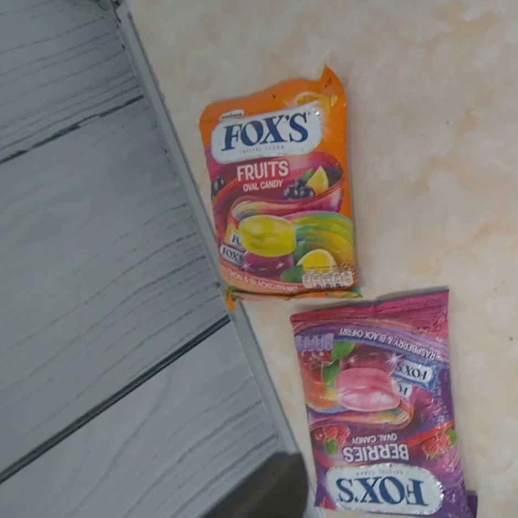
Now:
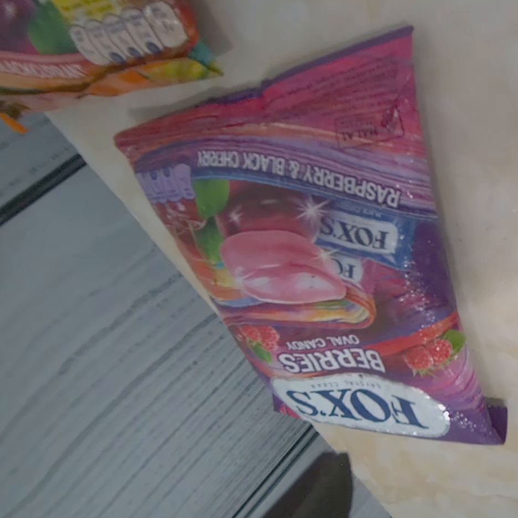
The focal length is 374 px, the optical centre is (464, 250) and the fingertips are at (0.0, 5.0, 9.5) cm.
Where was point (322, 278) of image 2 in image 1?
[387, 395]
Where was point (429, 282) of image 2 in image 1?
[443, 399]
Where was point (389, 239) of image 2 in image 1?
[427, 375]
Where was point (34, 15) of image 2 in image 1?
[290, 268]
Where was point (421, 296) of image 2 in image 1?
[438, 406]
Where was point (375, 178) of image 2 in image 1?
[426, 346]
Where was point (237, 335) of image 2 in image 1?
[318, 435]
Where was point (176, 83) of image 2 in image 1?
[338, 297]
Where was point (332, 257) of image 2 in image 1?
[397, 383]
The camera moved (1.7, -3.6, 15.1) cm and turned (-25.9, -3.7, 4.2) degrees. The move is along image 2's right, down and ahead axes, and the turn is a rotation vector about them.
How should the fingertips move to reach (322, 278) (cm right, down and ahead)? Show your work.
Match in image 1: (387, 395)
Lens distortion: small
With the camera's turn undone = (387, 395) rotated by (25.9, 3.7, -4.2) degrees = (420, 223)
Shift in x = 420 - 322 = 98 px
Pixels from centre = 420 - 464 = -44 px
Depth = (focal length * move right - pixels from centre * move ahead) / shift = (374 * 1.7 - (-44) * 15.1) / 98 = (635.8 - (-664.4)) / 98 = 1300.2 / 98 = 13.3 cm
Right of the camera = (x - centre x) * depth / focal length = (322 - 464) * 13.3 / 374 = -5.0 cm
Down from the camera = (y - centre y) * depth / focal length = (278 - 250) * 13.3 / 374 = 1.0 cm
From the fingertips = (right, down, depth) - fingertips = (-5.0, 1.0, 13.3) - (0.0, 5.0, 9.5) = (-5.0, -4.0, 3.8) cm
Would the fingertips close on that exact spot? no
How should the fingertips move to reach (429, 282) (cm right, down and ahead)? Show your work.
Match in image 1: (443, 399)
Lens distortion: small, but non-square pixels can throw off triangulation
Depth: about 12.8 cm
Right of the camera = (x - centre x) * depth / focal length = (429 - 464) * 12.8 / 374 = -1.2 cm
Down from the camera = (y - centre y) * depth / focal length = (282 - 250) * 12.8 / 374 = 1.1 cm
From the fingertips = (right, down, depth) - fingertips = (-1.2, 1.1, 12.8) - (0.0, 5.0, 9.5) = (-1.2, -3.9, 3.3) cm
Would the fingertips close on that exact spot? no
